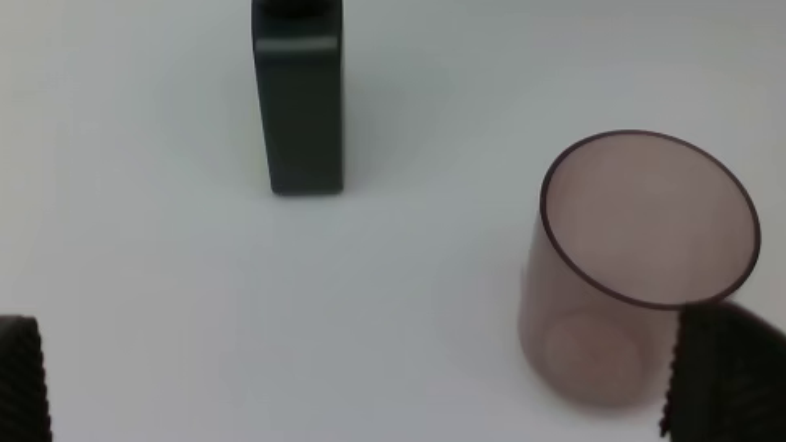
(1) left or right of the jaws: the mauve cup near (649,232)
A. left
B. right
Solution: B
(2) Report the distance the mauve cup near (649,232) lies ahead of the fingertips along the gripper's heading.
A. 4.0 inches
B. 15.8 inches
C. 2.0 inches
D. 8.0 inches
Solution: D
